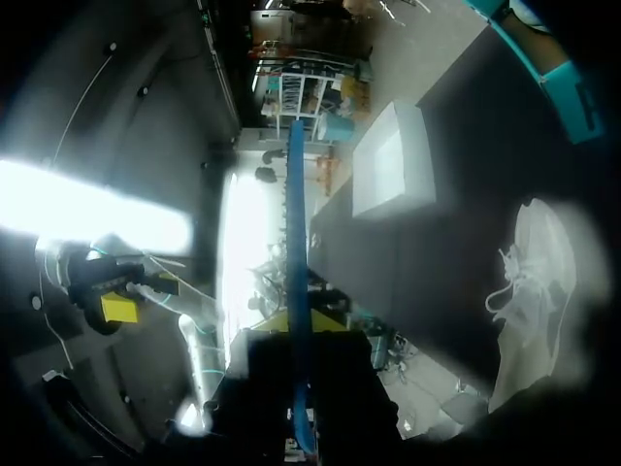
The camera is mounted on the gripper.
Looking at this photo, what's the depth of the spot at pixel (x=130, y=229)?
It's roughly 190.0 centimeters from the lens.

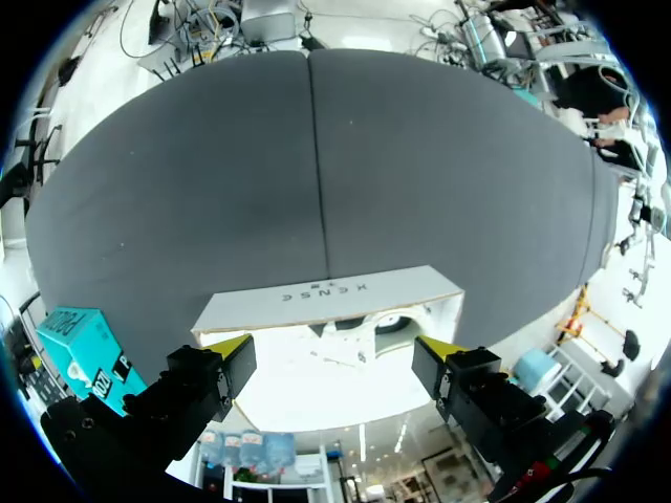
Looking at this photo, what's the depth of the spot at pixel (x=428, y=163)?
It's roughly 30.8 centimeters from the lens.

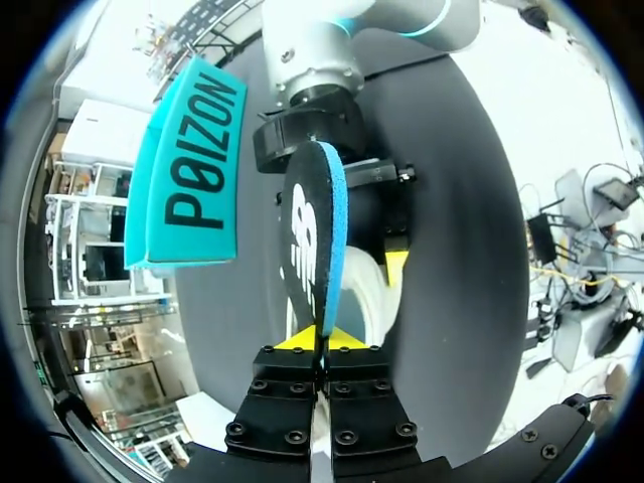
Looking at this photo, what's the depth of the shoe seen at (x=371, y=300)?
It's roughly 15.2 centimeters from the lens.

